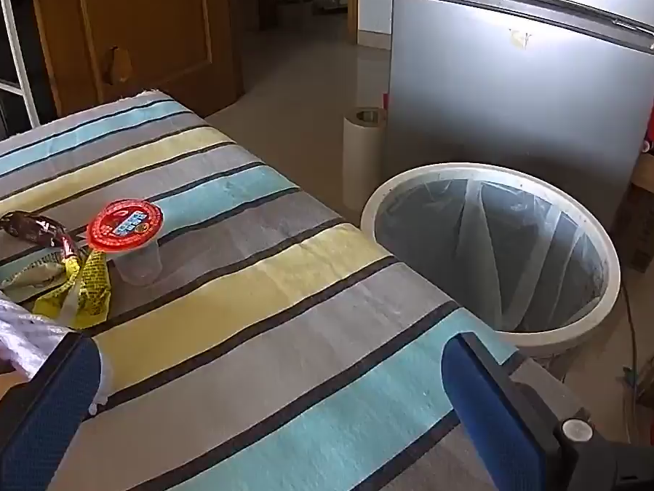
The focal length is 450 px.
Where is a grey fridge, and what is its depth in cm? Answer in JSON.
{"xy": [497, 47], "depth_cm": 61.8}
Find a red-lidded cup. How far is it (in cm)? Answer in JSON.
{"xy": [126, 228], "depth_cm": 24.9}
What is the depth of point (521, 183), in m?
0.42
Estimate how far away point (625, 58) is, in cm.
48.3
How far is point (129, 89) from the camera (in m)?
1.39
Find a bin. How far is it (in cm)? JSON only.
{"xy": [497, 238], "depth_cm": 45.8}
